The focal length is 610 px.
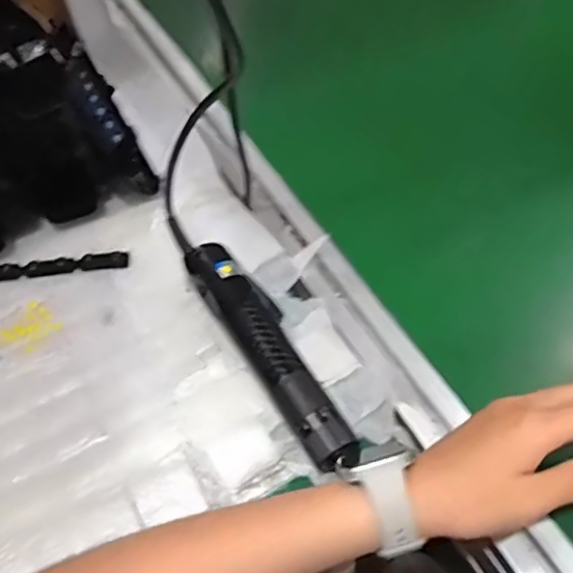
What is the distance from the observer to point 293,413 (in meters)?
0.40

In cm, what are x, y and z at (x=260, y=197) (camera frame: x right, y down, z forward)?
(-2.2, -8.0, 57.4)

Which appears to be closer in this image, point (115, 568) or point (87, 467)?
point (115, 568)

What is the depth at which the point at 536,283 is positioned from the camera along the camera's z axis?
0.71 meters

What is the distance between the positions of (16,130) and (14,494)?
0.859 ft

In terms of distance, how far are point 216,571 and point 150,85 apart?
515 millimetres

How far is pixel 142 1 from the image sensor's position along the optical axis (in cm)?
77.1

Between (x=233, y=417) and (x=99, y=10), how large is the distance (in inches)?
19.91

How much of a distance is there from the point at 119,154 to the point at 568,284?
50.5 centimetres

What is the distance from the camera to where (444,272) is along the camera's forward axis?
28.14 inches

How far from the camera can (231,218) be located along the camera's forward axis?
536 mm

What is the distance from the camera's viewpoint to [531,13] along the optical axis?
2.989 feet

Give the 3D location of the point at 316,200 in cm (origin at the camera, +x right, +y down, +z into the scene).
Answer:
(3.3, -9.1, 66.6)

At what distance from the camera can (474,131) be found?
67.2 centimetres

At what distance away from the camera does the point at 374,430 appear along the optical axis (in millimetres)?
416

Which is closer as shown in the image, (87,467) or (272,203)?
(87,467)

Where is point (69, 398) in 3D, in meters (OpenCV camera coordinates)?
(-0.155, 0.082, 0.447)

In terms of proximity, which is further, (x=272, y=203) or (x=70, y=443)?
(x=272, y=203)

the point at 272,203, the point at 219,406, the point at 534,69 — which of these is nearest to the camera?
the point at 219,406

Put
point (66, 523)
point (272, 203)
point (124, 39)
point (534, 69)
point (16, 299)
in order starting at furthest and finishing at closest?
1. point (124, 39)
2. point (534, 69)
3. point (272, 203)
4. point (16, 299)
5. point (66, 523)

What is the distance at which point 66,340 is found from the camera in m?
0.48

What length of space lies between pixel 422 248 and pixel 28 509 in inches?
19.18

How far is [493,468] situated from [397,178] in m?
0.43
